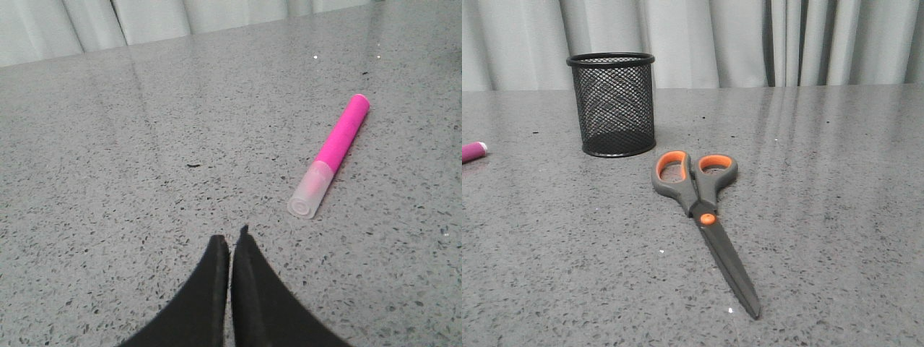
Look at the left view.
the magenta pen near (332, 154) less than 20 centimetres from the end effector fingertips
Answer yes or no. Yes.
